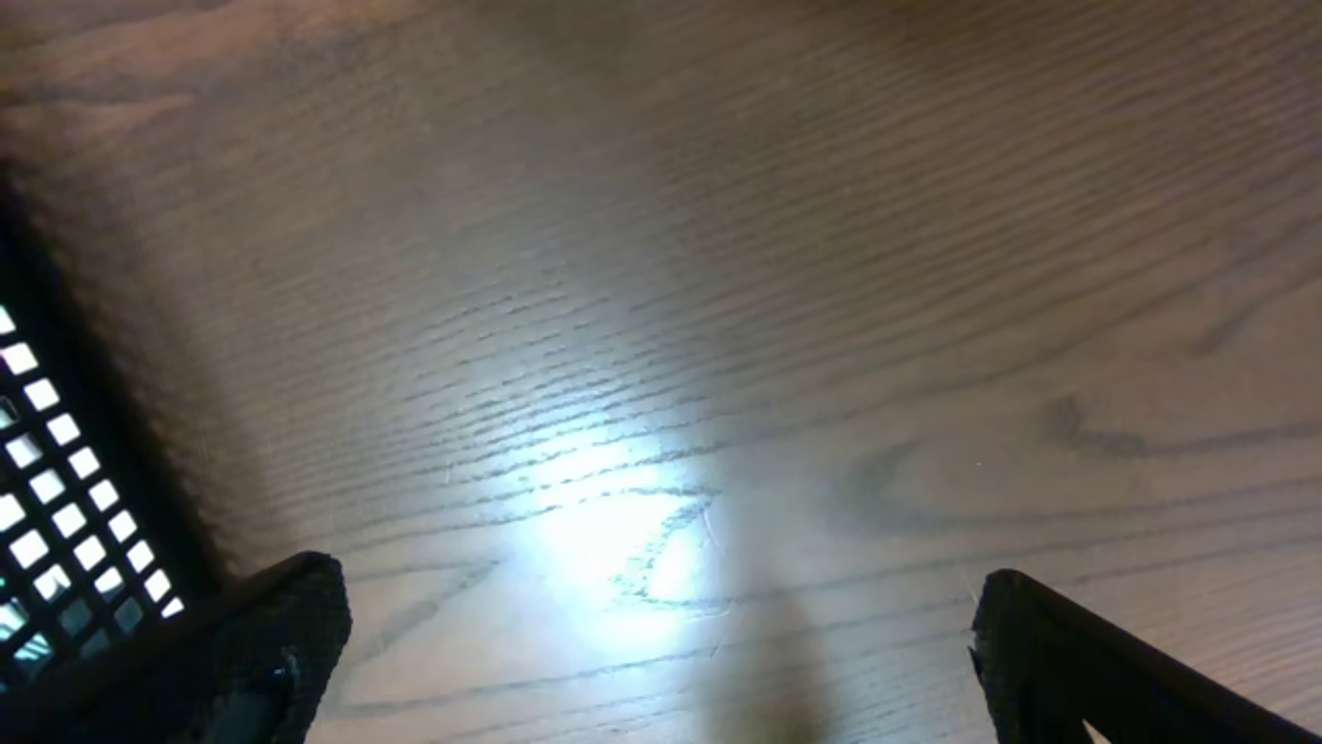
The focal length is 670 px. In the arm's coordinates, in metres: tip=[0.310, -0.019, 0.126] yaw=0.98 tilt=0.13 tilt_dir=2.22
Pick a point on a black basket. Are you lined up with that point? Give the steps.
Black basket: at (108, 567)
Going straight down, the gripper lands at: (639, 348)
Offset right in the picture ≈ -0.170 m
Offset up in the picture ≈ -0.064 m
Picture right, in the arm's axes = (cos(yaw), sin(yaw)) = (cos(0.98), sin(0.98)) = (0.557, 0.830)
Picture up, in the arm's axes = (-sin(yaw), cos(yaw)) = (-0.830, 0.557)
Move = offset right * picture right + offset up * picture up = -0.170 * (0.557, 0.830) + (-0.064) * (-0.830, 0.557) = (-0.042, -0.177) m
Target = tip + move = (0.310, -0.019) + (-0.042, -0.177) = (0.268, -0.196) m
Distance to move = sqrt((-0.042)^2 + (-0.177)^2) = 0.182 m
Lined up (within 0.02 m)? 0.182 >= 0.02, so no
